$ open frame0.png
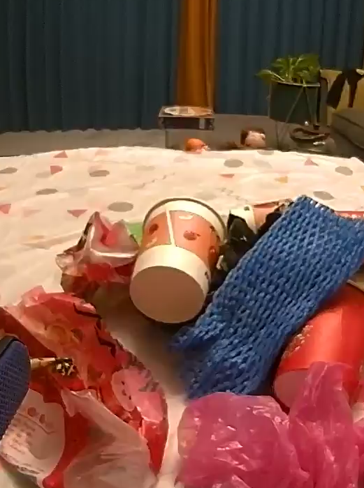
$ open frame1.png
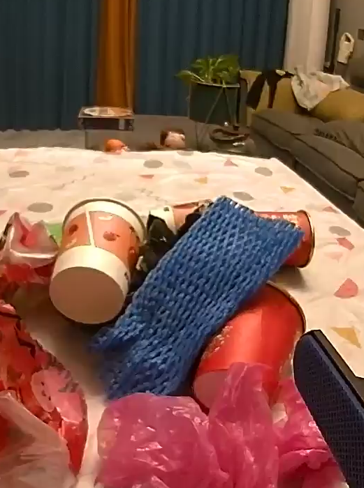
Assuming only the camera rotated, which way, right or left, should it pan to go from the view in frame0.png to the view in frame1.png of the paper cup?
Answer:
right
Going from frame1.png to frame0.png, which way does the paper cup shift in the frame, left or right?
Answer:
right
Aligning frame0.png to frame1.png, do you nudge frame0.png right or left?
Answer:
left
